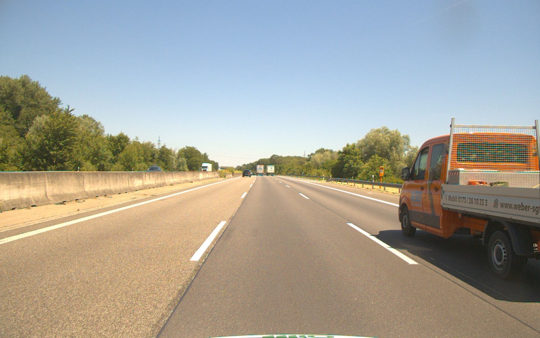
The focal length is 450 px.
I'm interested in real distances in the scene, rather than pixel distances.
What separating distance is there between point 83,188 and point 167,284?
16.3 metres

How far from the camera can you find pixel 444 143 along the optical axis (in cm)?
924

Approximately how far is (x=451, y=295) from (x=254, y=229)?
6.18 m

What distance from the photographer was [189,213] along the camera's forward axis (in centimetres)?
1547

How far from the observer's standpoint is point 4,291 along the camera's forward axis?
217 inches

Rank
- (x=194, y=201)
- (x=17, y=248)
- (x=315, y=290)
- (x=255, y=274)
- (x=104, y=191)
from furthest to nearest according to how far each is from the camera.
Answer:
1. (x=104, y=191)
2. (x=194, y=201)
3. (x=17, y=248)
4. (x=255, y=274)
5. (x=315, y=290)

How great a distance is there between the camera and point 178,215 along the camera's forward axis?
1448cm

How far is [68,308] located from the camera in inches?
192

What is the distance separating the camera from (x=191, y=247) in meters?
8.83

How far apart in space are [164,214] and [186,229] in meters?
3.88

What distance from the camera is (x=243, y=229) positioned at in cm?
1137

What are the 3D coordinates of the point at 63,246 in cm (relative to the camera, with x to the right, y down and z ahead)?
(-401, 145, 864)

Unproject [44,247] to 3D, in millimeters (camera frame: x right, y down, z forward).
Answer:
(-4254, 1428, 8408)

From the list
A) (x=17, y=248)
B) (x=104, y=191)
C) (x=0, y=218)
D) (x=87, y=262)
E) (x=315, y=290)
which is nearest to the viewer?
(x=315, y=290)

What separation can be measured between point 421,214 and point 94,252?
22.6ft

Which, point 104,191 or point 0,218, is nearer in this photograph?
point 0,218

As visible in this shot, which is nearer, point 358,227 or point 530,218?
point 530,218

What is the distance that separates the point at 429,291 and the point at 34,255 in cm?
628

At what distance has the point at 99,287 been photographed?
5.80 m

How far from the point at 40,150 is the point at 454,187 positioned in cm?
6661

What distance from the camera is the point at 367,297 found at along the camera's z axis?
5.52m

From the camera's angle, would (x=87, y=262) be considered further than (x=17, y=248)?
No

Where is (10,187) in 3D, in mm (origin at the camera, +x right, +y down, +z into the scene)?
(-8674, 654, 14930)
